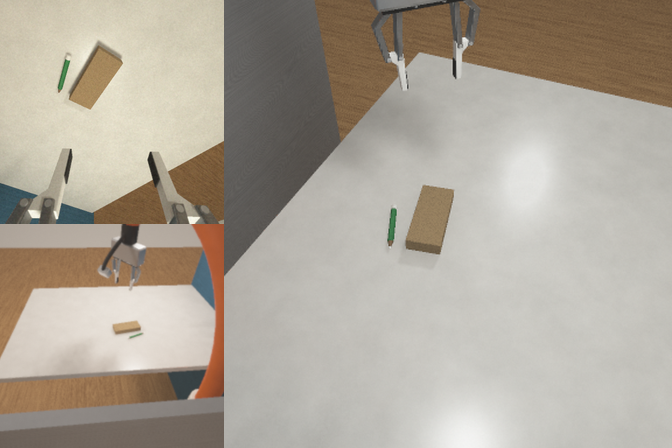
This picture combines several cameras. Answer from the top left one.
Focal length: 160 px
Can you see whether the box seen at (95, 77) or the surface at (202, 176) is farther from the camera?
the surface at (202, 176)

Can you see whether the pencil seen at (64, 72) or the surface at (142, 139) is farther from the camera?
the surface at (142, 139)

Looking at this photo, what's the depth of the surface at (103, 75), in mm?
~329 mm

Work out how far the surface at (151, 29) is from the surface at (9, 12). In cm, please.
~26.0 cm

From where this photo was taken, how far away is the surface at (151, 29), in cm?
~31.2 cm

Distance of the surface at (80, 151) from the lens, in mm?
~499 mm

